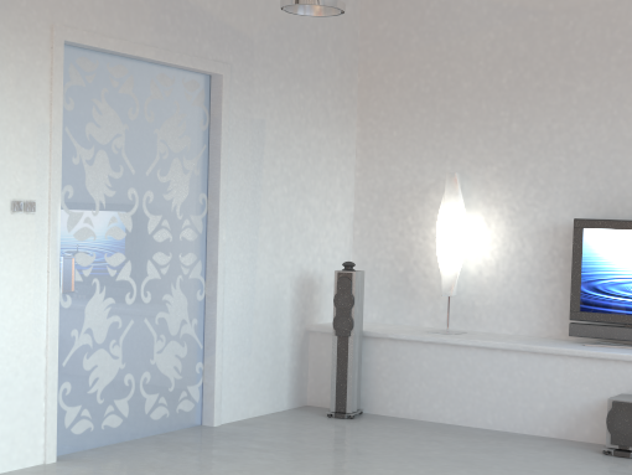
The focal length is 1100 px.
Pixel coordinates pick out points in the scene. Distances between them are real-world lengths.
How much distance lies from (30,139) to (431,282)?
3632 mm

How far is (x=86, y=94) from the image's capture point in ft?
22.7

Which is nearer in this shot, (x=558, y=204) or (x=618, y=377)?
(x=618, y=377)

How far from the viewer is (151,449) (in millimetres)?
7050

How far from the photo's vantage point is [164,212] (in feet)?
24.7

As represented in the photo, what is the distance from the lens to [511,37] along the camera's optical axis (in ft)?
27.9

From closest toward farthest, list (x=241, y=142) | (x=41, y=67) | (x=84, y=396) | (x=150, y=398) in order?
(x=41, y=67)
(x=84, y=396)
(x=150, y=398)
(x=241, y=142)

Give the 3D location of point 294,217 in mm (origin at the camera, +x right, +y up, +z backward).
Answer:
(-162, 152, -8606)

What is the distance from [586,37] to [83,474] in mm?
4743

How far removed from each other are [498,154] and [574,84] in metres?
0.80

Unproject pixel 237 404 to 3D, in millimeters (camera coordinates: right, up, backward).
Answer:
(-570, -1224, -8091)

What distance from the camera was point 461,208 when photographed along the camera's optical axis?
8384mm

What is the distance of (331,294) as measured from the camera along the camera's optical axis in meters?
9.07

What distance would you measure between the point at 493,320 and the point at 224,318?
2141 millimetres

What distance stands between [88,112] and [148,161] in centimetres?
59

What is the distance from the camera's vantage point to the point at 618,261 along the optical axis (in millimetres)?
7752

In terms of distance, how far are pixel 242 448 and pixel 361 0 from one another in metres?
4.06

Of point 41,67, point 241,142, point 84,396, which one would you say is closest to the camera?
point 41,67

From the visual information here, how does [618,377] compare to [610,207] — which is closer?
[618,377]

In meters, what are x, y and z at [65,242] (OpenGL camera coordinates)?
(-1.50, -0.03, -6.82)

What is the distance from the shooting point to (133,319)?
7.31 metres

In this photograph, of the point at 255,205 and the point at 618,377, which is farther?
the point at 255,205

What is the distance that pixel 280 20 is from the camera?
8.37 meters
